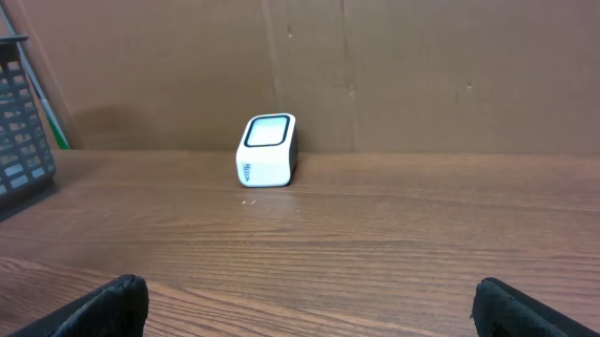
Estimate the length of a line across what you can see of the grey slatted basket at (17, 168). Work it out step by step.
Actual size ≈ 28.1 cm
Edge pixels: (16, 36), (16, 202)
Apparent size = 202 - 36 = 166 px
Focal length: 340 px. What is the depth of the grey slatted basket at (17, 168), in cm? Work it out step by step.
Depth = focal length · actual size / apparent size = 340 · 28.1 / 166 = 57.6 cm
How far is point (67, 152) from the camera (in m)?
0.900
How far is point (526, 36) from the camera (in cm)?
48.4
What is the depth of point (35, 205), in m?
0.617
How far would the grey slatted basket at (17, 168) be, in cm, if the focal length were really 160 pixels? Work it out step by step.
Depth = focal length · actual size / apparent size = 160 · 28.1 / 166 = 27.1 cm
